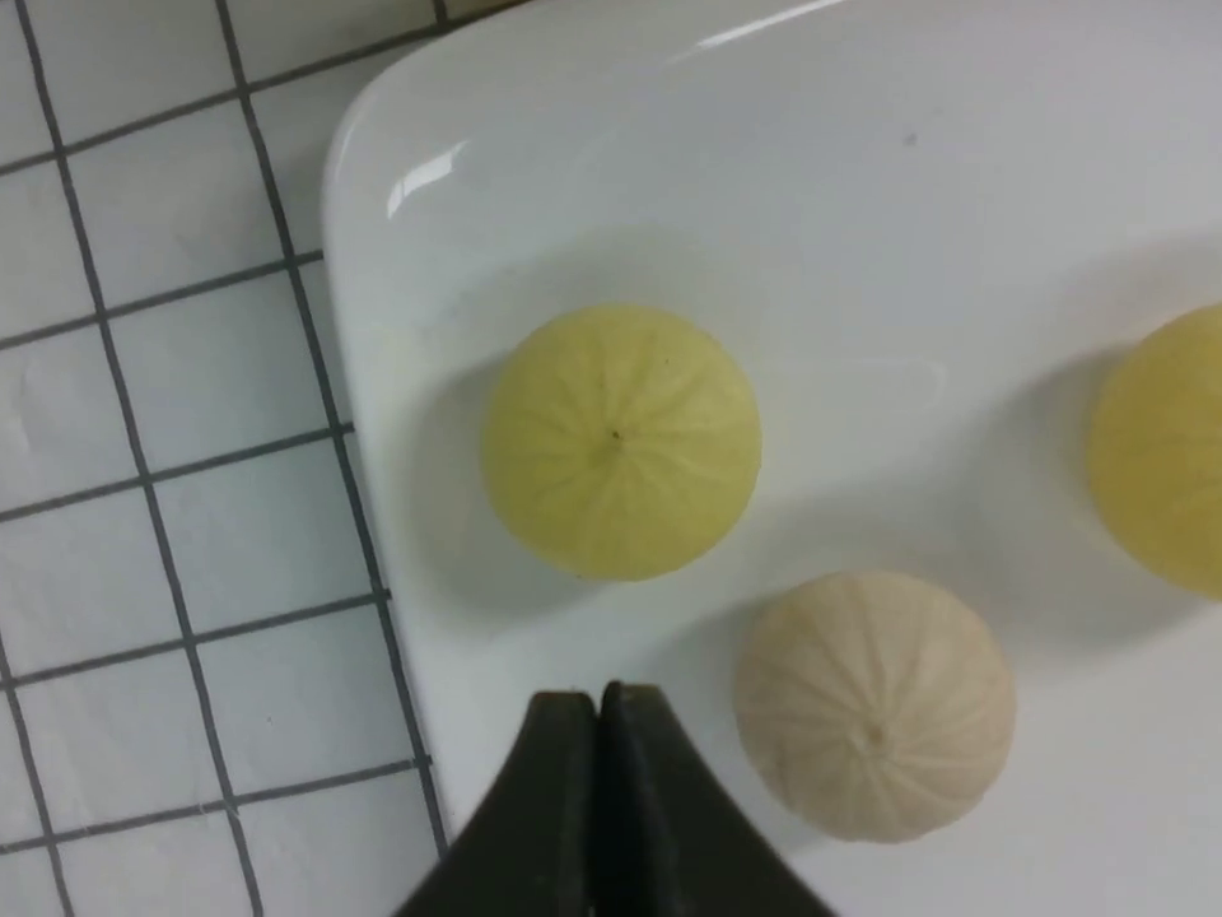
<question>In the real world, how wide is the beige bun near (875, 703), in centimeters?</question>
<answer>5.0</answer>
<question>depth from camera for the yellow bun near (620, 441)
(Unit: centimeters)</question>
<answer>20.5</answer>
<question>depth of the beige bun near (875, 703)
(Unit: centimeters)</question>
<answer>20.0</answer>
